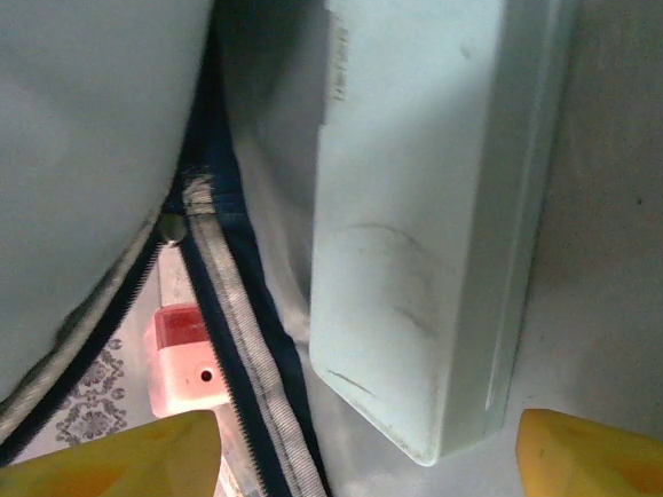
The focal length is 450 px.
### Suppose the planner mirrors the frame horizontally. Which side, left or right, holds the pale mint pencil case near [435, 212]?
left

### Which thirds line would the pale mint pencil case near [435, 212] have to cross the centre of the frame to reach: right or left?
left

